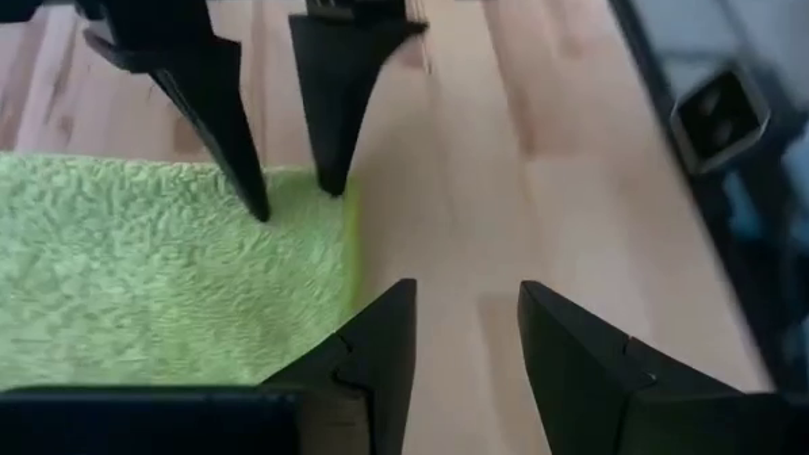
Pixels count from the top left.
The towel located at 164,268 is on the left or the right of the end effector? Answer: Looks like left.
